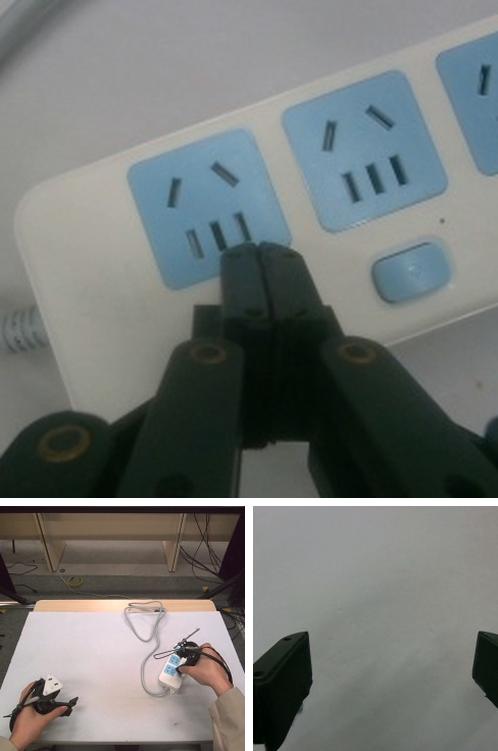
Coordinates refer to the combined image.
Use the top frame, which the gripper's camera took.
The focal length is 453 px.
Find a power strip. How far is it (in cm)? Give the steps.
Pixel: (337, 195)
Endpoints: (303, 85), (395, 341)
Size in pixels = sqrt((395 - 303)**2 + (341 - 85)**2) = 272 px
Real size ~ 6.9 cm
Depth = focal length * real size / size in pixels = 453 * 6.9 / 272 = 11.5 cm
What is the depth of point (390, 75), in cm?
11.6
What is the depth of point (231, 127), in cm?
11.7
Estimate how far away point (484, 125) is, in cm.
11.4
